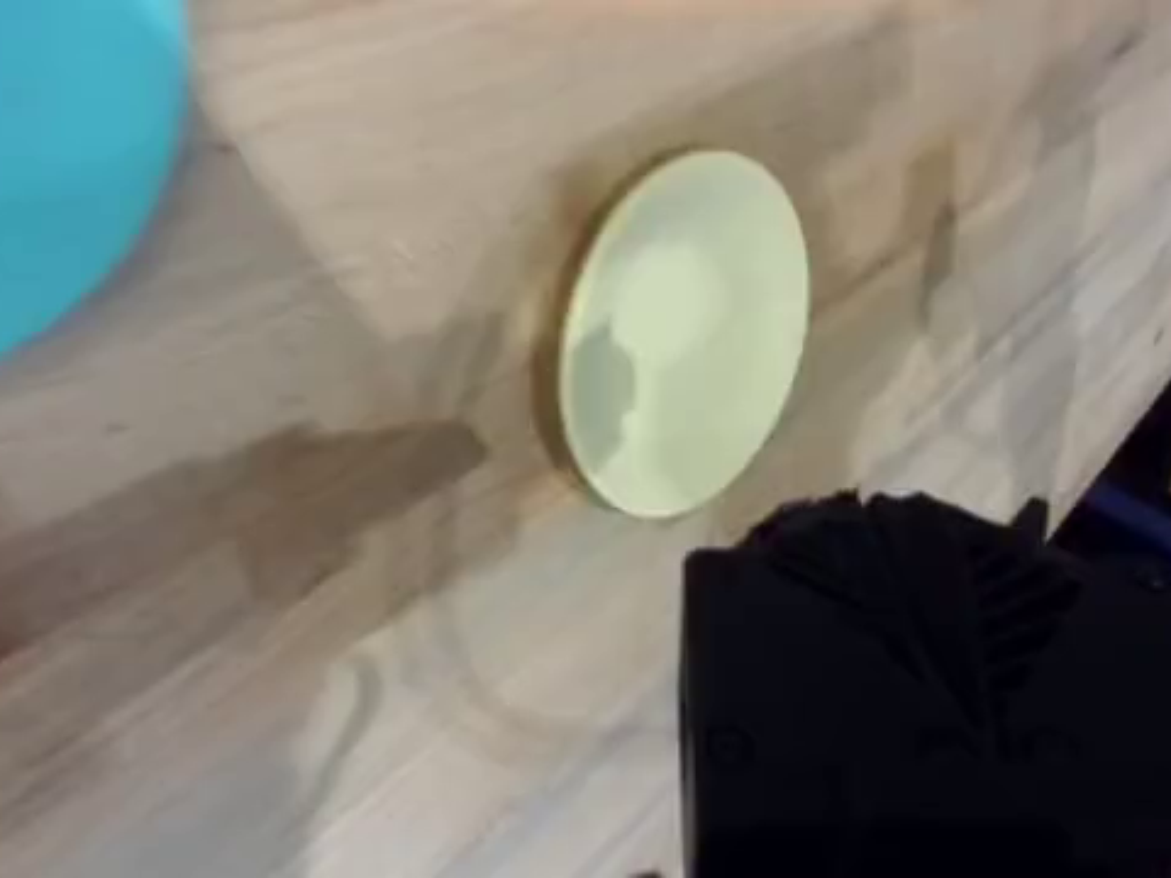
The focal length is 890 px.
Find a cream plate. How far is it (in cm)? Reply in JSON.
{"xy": [684, 328], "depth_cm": 27.7}
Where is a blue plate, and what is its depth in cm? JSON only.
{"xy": [35, 84], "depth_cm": 13.8}
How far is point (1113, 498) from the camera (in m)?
1.304
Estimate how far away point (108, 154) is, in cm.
14.6
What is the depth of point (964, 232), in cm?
41.4
